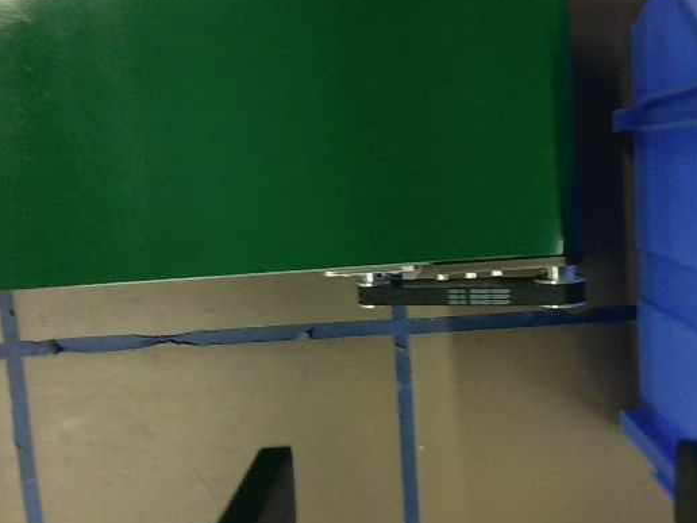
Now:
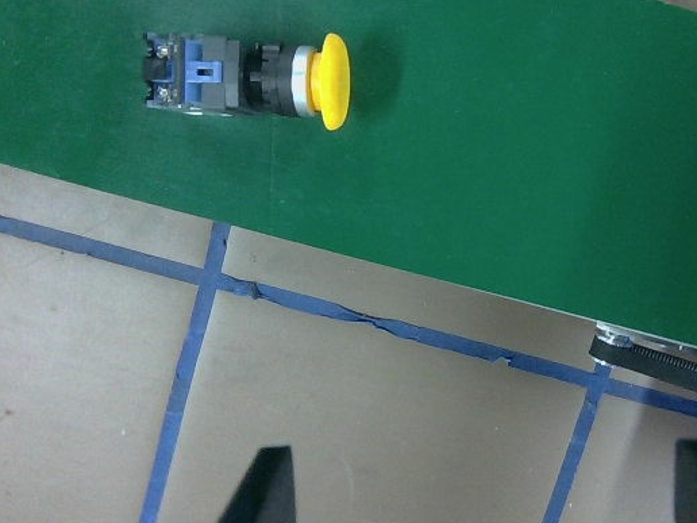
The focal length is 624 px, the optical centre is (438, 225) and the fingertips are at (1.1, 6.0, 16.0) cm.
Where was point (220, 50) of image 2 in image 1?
out of view
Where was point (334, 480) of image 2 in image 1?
[195, 495]
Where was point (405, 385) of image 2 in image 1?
[225, 388]
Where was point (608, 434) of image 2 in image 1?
[430, 371]
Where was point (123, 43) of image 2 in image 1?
out of view
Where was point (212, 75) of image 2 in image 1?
out of view
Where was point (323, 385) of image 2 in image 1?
[151, 412]
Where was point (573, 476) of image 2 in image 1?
[413, 420]
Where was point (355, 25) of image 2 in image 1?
out of view
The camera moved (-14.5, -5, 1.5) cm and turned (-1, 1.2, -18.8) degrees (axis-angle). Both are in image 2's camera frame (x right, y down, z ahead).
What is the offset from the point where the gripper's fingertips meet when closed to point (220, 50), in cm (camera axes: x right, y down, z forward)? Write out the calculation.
Same point in image 1: out of view, so can't triangulate
Estimated depth: about 25.3 cm
Right of the camera = (x - centre x) * depth / focal length = (220 - 438) * 25.3 / 624 = -8.8 cm
Down from the camera = (y - centre y) * depth / focal length = (50 - 225) * 25.3 / 624 = -7.1 cm
From the fingertips = (right, down, depth) - fingertips = (-8.8, -7.1, 25.3) - (1.1, 6.0, 16.0) = (-9.9, -13.1, 9.3) cm
Between the fingers? no
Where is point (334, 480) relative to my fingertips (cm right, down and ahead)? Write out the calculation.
Same point in image 1: (195, 495)
Lens distortion: small
Without the rotation = (195, 495) rotated by (1, -1.2, 18.8) degrees = (109, 390)
Shift in x = 109 - 334 = -225 px
Pixels from centre = 109 - 438 = -329 px
Depth = (focal length * move right - pixels from centre * move ahead) / shift = (624 * (-14.5) - (-329) * 1.5) / (-225) = (-9048 - (-493.5)) / (-225) = -8554.5 / (-225) = 38.0 cm
Right of the camera = (x - centre x) * depth / focal length = (334 - 438) * 38.0 / 624 = -6.3 cm
Down from the camera = (y - centre y) * depth / focal length = (480 - 225) * 38.0 / 624 = 15.5 cm
From the fingertips = (right, down, depth) - fingertips = (-6.3, 15.5, 38.0) - (1.1, 6.0, 16.0) = (-7.4, 9.5, 22.0) cm
Between the fingers? no
